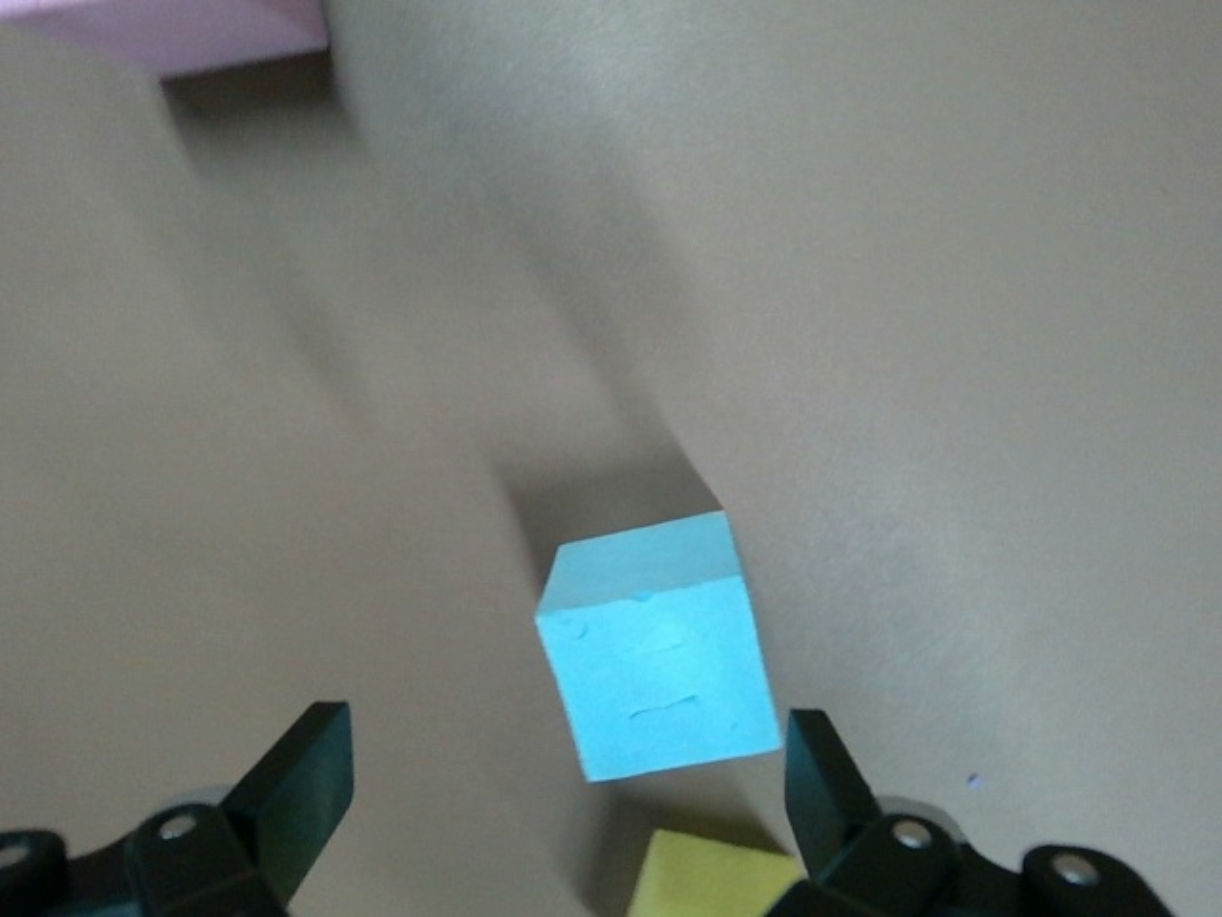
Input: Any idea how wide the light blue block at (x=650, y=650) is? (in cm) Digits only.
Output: 6.2
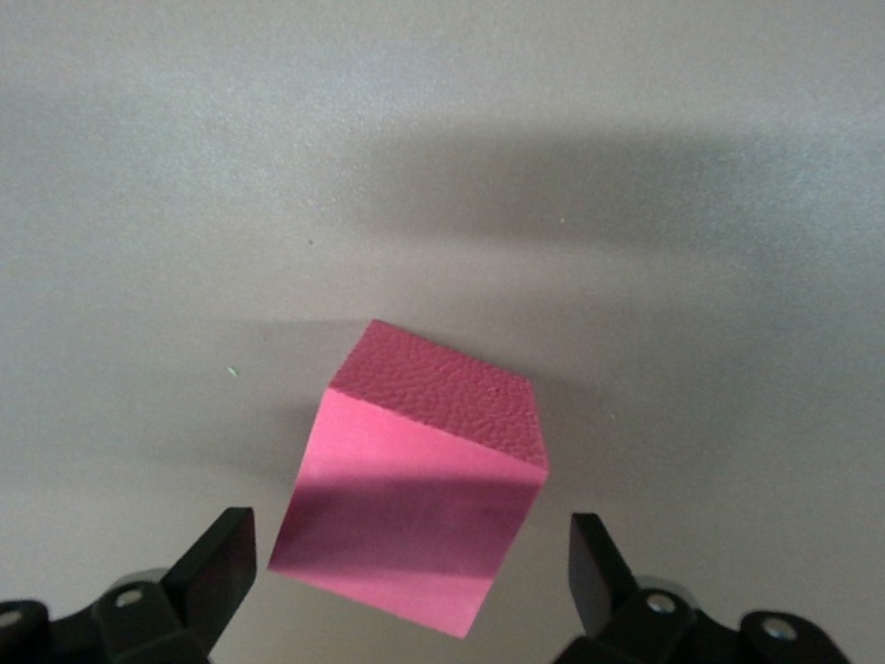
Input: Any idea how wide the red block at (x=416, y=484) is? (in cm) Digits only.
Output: 5.9
